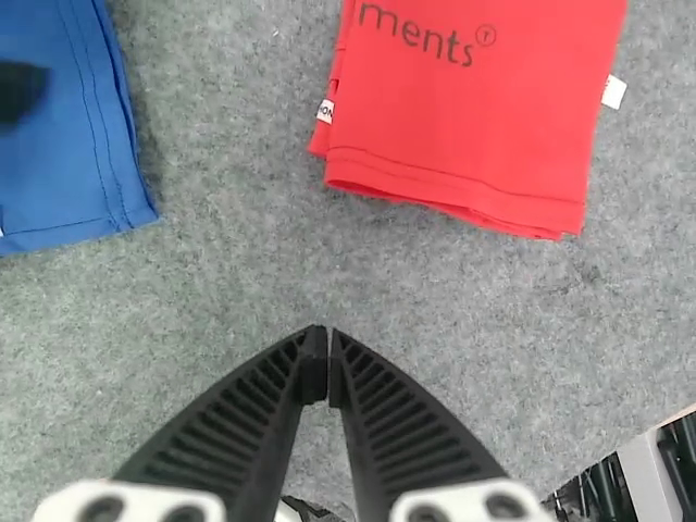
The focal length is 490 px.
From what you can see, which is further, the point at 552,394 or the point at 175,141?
the point at 552,394

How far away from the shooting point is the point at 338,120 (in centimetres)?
23.8

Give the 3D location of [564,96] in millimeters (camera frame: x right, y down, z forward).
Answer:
(114, -92, 273)

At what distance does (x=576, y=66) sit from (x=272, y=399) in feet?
0.848

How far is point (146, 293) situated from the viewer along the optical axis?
9.97 inches

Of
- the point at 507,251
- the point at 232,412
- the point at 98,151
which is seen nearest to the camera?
the point at 232,412

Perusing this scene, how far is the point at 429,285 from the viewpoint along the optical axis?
0.917ft

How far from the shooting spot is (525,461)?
0.944ft

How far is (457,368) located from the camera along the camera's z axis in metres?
0.280

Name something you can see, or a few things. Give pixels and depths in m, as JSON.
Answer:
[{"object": "desk", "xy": [218, 261], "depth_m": 0.260}, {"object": "red shirt", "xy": [468, 109], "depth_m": 0.258}]

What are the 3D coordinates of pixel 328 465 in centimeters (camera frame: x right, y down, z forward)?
(-1.6, 11.1, 26.8)

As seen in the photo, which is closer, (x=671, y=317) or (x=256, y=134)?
(x=256, y=134)

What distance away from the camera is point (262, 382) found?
0.357 ft

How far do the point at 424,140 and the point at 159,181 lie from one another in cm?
13.8

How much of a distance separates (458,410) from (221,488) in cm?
22.2

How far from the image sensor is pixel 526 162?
265mm

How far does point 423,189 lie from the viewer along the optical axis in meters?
0.243

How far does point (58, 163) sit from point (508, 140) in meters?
0.226
